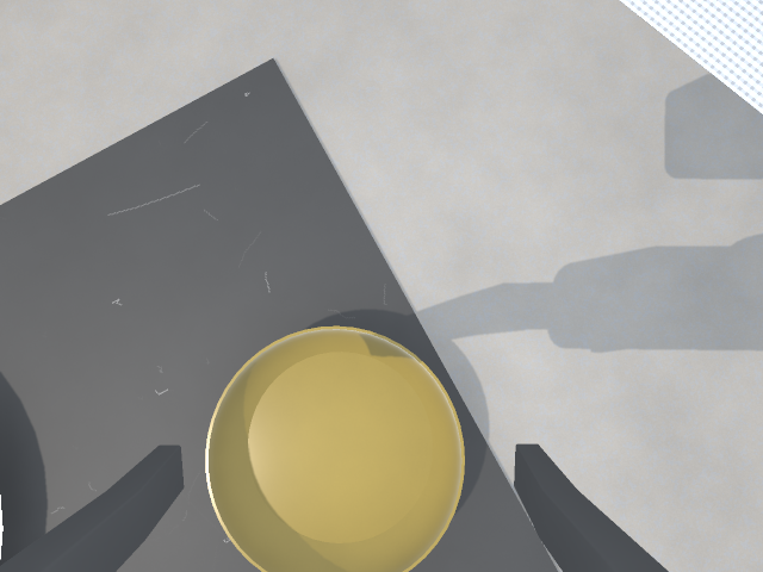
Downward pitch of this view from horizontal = 84 deg
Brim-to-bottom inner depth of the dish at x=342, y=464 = 2 centimetres
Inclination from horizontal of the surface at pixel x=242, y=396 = 56 deg
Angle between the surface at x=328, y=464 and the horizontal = 0 deg
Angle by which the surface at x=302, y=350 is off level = 48 deg
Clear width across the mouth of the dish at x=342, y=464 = 11 centimetres
